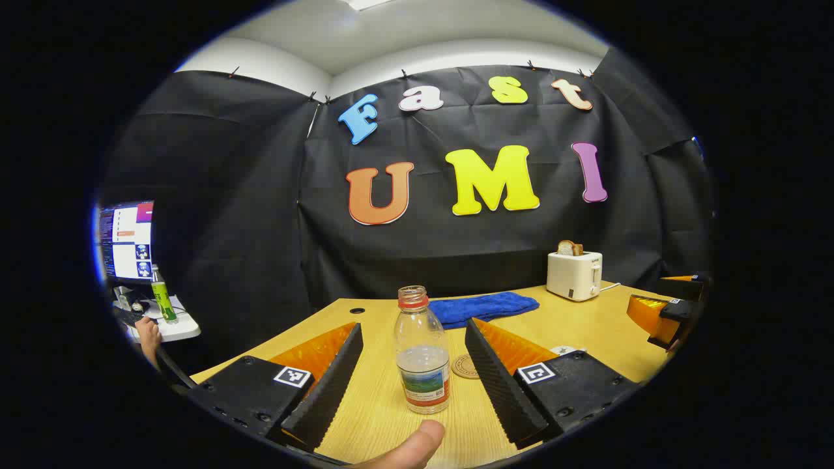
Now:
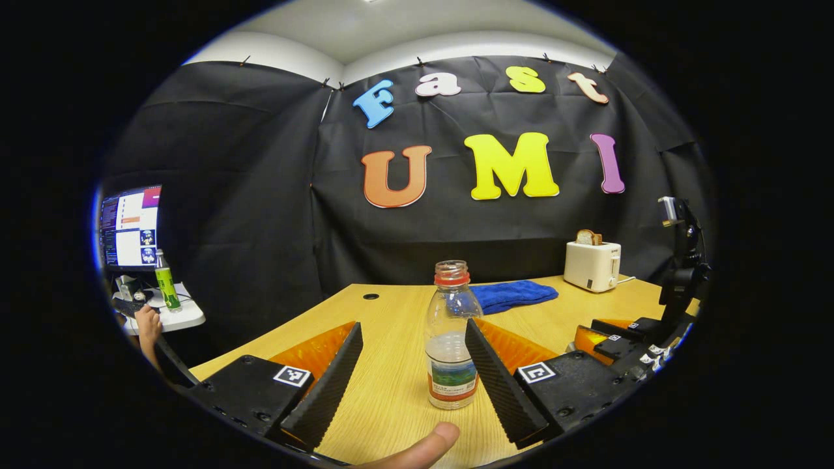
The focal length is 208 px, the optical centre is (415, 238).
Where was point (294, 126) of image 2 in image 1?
[281, 142]
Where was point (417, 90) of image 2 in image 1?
[400, 104]
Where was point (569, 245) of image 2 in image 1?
[550, 256]
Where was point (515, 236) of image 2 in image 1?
[496, 249]
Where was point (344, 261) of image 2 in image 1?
[331, 276]
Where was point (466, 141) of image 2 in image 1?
[448, 156]
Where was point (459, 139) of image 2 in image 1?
[440, 154]
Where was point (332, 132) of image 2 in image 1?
[318, 148]
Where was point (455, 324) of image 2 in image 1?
[422, 339]
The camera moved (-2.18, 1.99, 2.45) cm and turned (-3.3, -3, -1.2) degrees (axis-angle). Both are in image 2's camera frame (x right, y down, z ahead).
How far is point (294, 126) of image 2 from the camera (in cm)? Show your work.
Same point in image 1: (281, 142)
Lens distortion: too large to triangulate
Estimated depth: about 73.9 cm
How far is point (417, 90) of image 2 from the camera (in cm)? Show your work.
Same point in image 1: (400, 104)
Lens distortion: too large to triangulate
Estimated depth: about 78.2 cm
